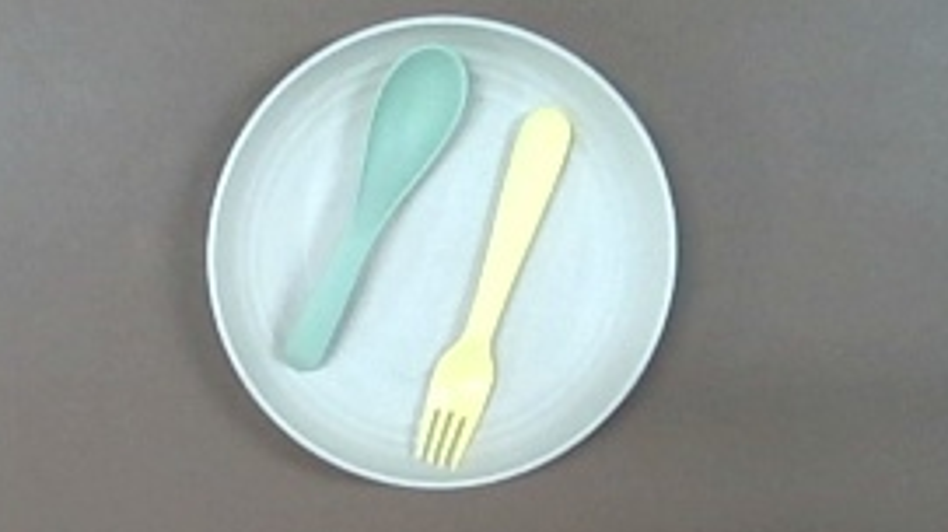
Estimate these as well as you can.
Prompt: Does the plate have a width larger than 20 inches? Return a boolean.
Response: False

Prompt: Depth reading at the plate? In inches, please. Tell me briefly.
Response: Measured from the camera, the plate is 23.5 inches away.

